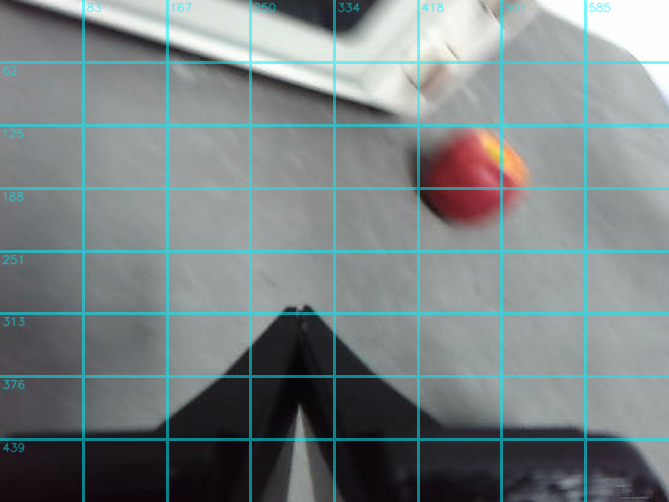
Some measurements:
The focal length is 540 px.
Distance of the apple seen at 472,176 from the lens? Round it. 42 cm
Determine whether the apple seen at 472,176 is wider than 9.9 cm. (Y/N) N
